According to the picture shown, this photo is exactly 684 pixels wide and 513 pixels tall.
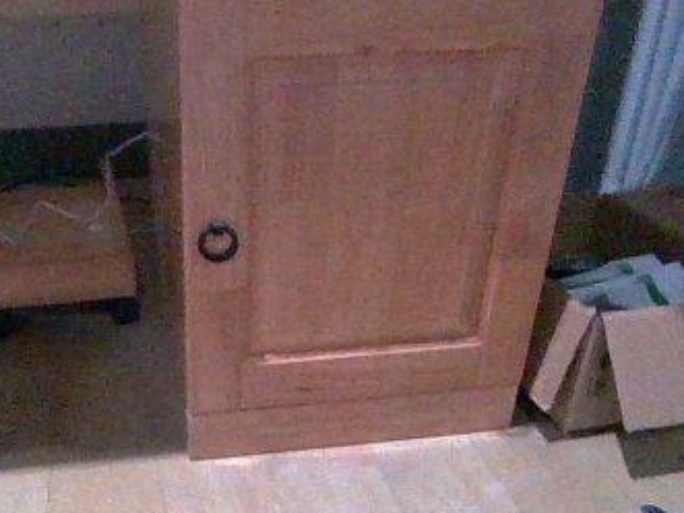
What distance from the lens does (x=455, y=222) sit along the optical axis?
917mm

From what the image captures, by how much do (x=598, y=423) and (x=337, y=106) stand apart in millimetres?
491

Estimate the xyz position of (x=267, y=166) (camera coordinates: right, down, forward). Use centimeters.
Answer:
(-7.5, -8.8, 83.4)

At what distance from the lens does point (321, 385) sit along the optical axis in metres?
0.94

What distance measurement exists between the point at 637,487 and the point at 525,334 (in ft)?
0.72

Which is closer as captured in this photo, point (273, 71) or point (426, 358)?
point (273, 71)

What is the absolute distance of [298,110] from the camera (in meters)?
0.82

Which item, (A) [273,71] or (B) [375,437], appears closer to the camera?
(A) [273,71]

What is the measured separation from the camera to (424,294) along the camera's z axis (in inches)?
36.89

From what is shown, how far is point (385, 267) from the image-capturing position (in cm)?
91.2

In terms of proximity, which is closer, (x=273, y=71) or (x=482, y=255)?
(x=273, y=71)

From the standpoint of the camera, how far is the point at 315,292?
2.940 ft

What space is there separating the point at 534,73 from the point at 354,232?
23.5 cm

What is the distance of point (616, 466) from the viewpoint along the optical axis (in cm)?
101.8

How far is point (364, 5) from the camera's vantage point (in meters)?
0.80

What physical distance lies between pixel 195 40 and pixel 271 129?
113 millimetres

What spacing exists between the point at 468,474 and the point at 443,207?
0.32 meters

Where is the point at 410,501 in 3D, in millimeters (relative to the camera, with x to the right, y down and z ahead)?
(77, 277, 928)

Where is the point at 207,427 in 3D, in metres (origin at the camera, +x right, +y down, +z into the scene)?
(-0.143, 0.183, 0.863)

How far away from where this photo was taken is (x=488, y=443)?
1.03 metres

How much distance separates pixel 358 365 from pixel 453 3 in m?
0.39
